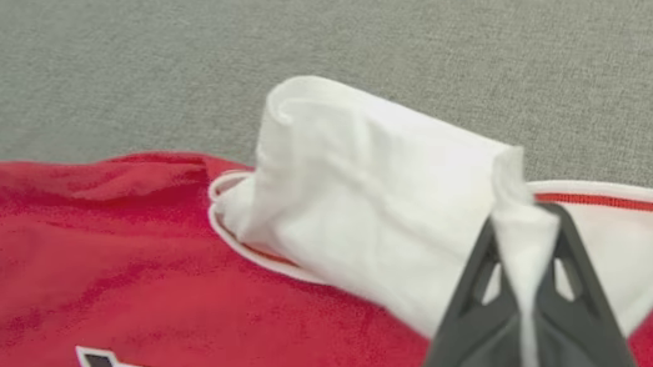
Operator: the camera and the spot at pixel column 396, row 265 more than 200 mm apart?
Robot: no
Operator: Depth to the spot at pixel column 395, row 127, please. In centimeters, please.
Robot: Approximately 13.2 cm.
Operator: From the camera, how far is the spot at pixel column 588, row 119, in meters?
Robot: About 0.228 m.
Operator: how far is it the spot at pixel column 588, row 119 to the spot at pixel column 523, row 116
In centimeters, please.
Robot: About 2.6 cm, straight-line.
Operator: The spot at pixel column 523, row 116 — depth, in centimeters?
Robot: 23.8 cm or so.
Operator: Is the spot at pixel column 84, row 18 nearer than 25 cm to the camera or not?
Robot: no
